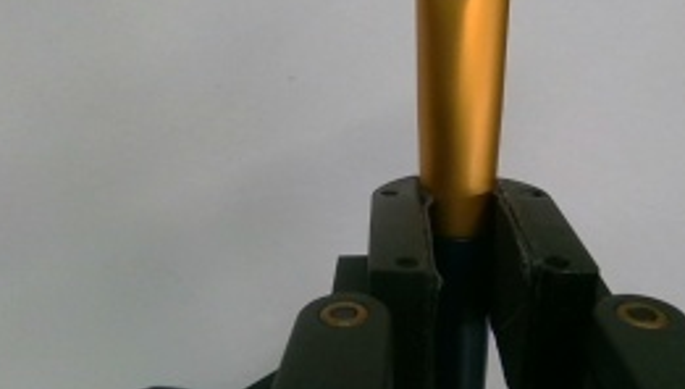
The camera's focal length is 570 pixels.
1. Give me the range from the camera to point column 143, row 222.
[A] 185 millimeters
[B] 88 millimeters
[A]
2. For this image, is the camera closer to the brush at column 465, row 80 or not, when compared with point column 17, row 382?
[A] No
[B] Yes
[B]
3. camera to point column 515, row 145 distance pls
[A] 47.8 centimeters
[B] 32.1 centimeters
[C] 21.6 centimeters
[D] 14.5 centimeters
[C]
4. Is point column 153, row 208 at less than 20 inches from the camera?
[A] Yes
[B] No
[A]
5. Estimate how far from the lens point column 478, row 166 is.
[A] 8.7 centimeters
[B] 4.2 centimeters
[A]
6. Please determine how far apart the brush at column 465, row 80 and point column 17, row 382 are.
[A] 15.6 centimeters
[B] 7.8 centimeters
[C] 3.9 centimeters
[A]
